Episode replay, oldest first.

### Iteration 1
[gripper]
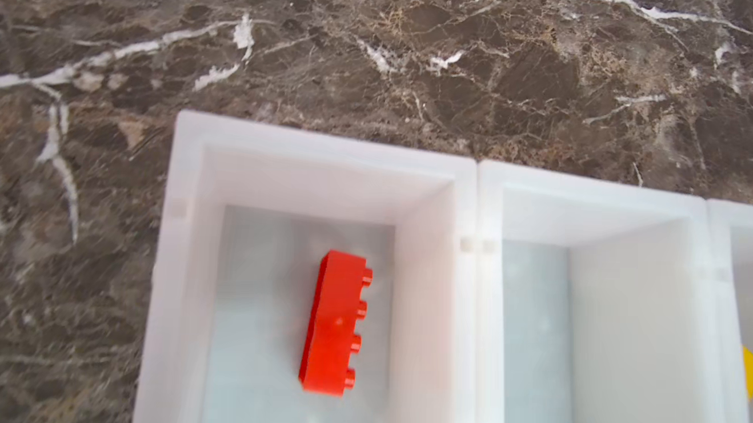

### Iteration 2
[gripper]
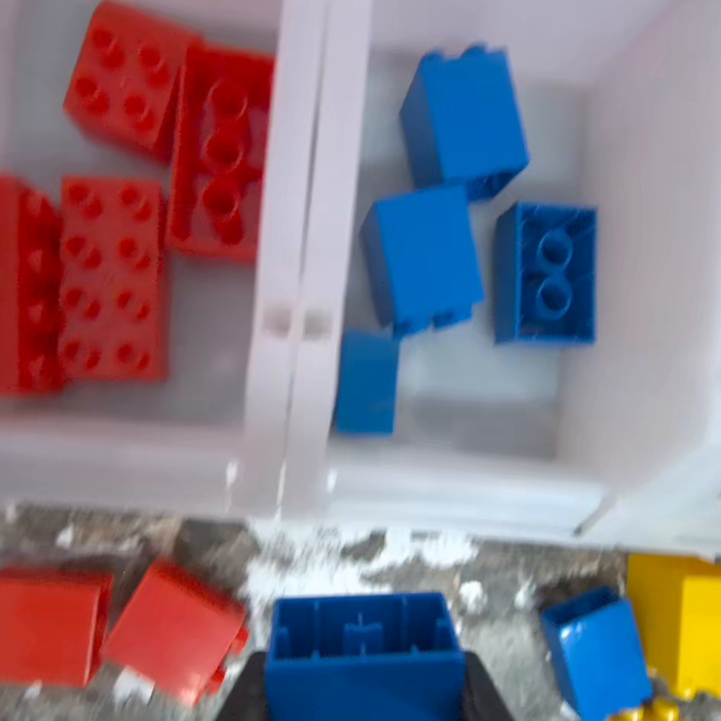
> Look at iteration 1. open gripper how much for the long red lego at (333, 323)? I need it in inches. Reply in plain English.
My estimate is 0.9 inches.
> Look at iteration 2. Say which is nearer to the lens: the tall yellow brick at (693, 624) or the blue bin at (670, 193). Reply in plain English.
The blue bin, I think.
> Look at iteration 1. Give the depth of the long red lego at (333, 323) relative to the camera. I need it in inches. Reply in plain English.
7.3 inches, roughly.
